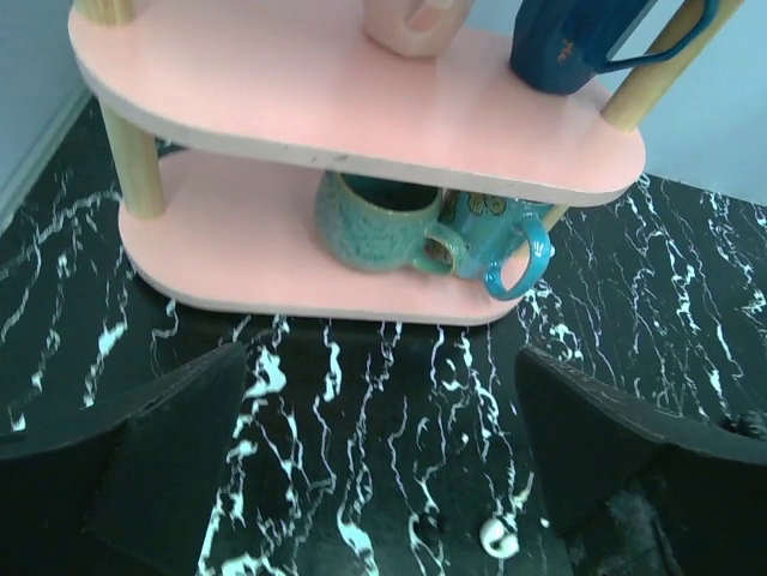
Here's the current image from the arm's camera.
(1) Along the tool's pointing axis, how far past the tip is the blue mug @ column 566, row 41?
Solution: about 25.4 centimeters
(2) What is the lateral distance, with direction, from the gripper tips to the blue mug @ column 566, row 41?
Solution: right 12.4 centimeters
